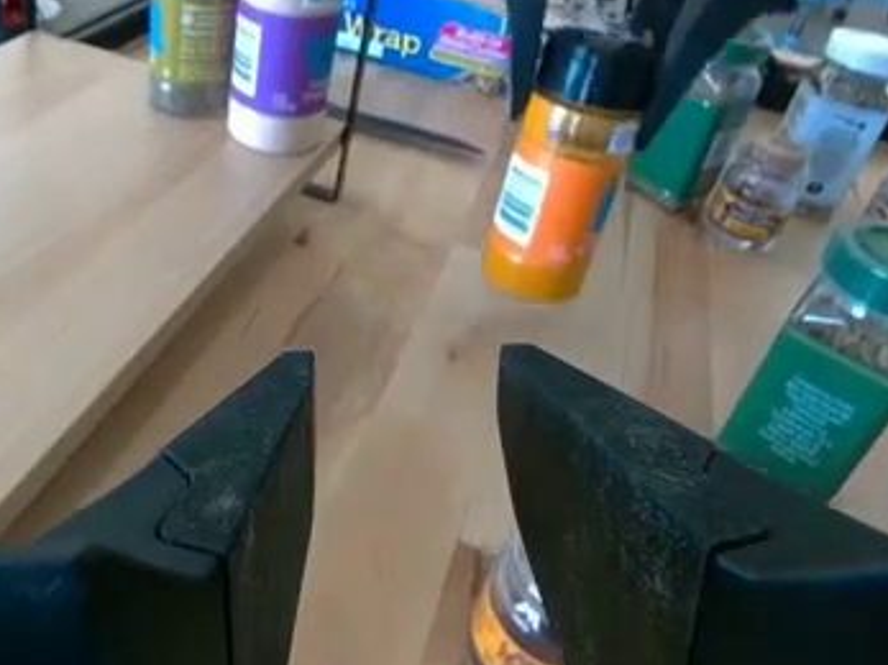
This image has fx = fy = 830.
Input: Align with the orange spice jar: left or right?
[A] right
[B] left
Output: [A] right
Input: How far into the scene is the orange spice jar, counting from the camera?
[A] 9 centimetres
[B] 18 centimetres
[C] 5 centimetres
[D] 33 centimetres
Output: [D] 33 centimetres
